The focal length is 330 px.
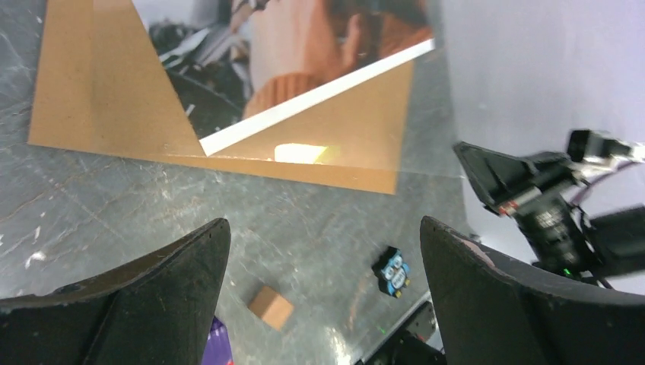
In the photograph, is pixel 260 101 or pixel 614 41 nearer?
pixel 260 101

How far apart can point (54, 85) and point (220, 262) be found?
0.200 metres

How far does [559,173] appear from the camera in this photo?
37.2cm

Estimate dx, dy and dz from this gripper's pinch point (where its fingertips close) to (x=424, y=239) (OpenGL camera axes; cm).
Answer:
(4.4, -0.6, 0.7)

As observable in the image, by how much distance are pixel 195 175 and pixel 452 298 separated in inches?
10.04

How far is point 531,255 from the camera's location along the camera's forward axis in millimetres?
637

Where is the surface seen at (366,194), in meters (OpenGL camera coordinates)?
(0.053, -0.014, -0.454)

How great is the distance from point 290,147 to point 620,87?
1.491 ft

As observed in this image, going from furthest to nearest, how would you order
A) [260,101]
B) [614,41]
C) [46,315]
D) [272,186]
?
[614,41] > [272,186] > [260,101] > [46,315]

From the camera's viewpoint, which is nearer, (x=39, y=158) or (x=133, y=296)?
(x=133, y=296)

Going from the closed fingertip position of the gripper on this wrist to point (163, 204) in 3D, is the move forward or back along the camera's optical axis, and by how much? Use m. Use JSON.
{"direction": "forward", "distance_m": 0.136}

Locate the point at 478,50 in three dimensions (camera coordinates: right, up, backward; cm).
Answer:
(25.6, 22.6, -55.4)

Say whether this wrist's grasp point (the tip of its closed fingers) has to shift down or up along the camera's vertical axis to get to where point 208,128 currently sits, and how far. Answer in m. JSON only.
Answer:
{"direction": "up", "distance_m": 0.069}

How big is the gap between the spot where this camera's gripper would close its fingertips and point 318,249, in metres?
0.267

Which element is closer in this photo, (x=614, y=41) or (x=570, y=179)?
(x=570, y=179)

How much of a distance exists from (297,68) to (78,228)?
24.6cm

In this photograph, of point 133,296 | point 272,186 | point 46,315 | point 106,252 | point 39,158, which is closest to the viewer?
point 46,315

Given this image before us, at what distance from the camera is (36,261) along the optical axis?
9.21 inches

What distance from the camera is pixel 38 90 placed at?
8.77 inches

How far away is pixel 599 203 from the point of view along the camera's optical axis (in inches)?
20.17

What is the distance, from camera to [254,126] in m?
0.328

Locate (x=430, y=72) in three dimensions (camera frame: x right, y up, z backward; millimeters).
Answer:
(163, 177, -523)

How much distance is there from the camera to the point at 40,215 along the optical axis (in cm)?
23.2

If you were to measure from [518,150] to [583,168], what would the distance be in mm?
202

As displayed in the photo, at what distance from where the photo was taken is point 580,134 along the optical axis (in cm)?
39.2

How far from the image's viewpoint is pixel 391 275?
0.481m
